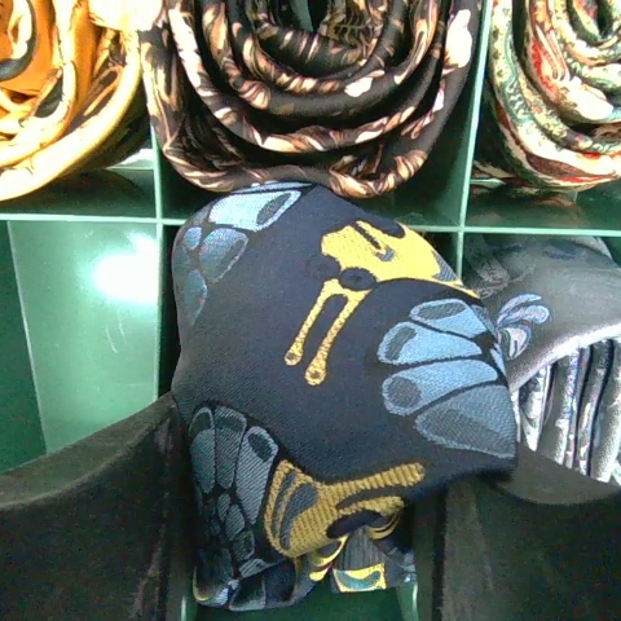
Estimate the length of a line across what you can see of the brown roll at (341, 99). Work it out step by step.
Actual span ~ 5.4 cm
Endpoints: (148, 99), (456, 99)
Apparent span = 456 - 148 = 308 px
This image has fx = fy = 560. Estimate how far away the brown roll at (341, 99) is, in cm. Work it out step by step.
Depth = focal length * actual span / apparent span = 560 * 5.4 / 308 = 9.8 cm
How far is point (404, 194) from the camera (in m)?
0.12
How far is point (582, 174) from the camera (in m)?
0.11
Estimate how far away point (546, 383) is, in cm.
15.0
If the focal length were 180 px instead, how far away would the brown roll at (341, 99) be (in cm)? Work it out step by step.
Depth = focal length * actual span / apparent span = 180 * 5.4 / 308 = 3.2 cm
